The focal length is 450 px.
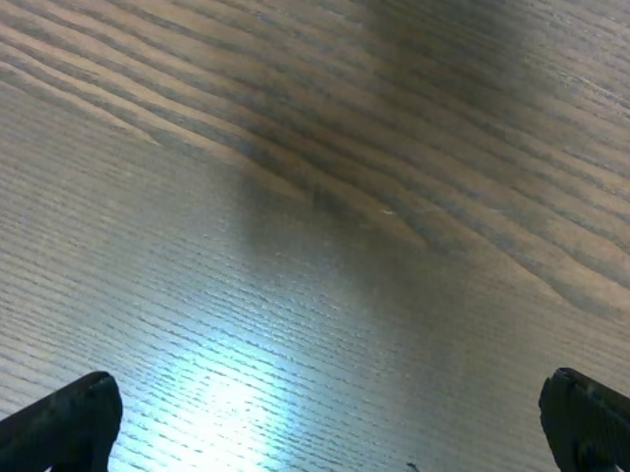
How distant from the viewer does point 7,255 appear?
0.211 metres

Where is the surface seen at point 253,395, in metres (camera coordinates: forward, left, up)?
(0.212, 0.029, -0.076)

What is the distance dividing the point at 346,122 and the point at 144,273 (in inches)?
4.70

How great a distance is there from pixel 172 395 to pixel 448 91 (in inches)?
7.76

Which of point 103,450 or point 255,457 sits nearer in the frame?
point 103,450

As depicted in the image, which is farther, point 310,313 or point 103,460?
point 310,313

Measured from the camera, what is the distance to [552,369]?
0.215m

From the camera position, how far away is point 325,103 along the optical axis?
0.215m

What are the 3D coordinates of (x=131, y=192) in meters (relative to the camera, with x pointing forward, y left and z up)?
(0.212, 0.086, 0.020)

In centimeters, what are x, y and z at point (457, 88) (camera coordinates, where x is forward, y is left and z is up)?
(21.6, -7.0, 7.3)

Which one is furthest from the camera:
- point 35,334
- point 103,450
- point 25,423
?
point 35,334

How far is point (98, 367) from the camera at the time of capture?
211 mm

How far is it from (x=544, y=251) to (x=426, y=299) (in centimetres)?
6.4

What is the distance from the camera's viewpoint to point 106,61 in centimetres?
21.3

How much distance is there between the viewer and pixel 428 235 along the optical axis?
215 mm

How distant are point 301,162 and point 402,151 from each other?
0.049m

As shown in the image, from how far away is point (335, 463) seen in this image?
0.696ft

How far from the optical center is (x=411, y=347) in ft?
0.702

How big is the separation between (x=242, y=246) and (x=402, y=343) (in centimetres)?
9.0

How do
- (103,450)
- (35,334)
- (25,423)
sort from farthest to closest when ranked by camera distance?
(35,334) → (103,450) → (25,423)

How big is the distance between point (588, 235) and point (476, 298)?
6.5 centimetres

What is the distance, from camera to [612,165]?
0.713 ft

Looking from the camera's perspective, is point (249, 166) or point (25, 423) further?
point (249, 166)
